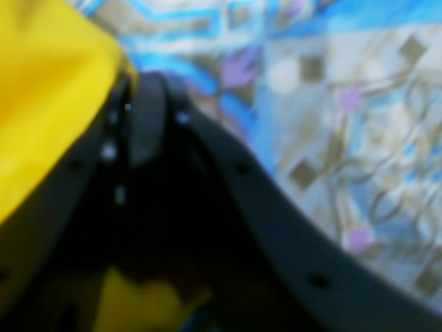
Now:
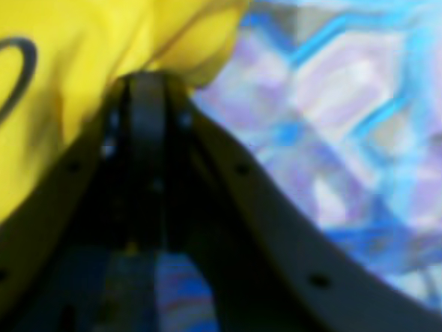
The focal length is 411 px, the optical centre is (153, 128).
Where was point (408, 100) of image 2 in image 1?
out of view
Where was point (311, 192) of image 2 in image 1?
out of view
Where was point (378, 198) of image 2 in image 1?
out of view
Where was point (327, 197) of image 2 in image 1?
out of view
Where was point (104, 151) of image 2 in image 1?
on the gripper
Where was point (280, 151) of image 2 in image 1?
out of view
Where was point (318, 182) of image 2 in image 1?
out of view
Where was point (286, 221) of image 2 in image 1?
on the gripper
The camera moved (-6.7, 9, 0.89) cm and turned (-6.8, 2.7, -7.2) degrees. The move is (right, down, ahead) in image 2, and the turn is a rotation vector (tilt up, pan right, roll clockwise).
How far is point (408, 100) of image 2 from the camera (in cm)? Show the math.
Match in image 1: out of view, so can't triangulate
Estimated depth: about 12.8 cm
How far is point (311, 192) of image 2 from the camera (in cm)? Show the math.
Match in image 1: out of view, so can't triangulate
Estimated depth: about 13.1 cm
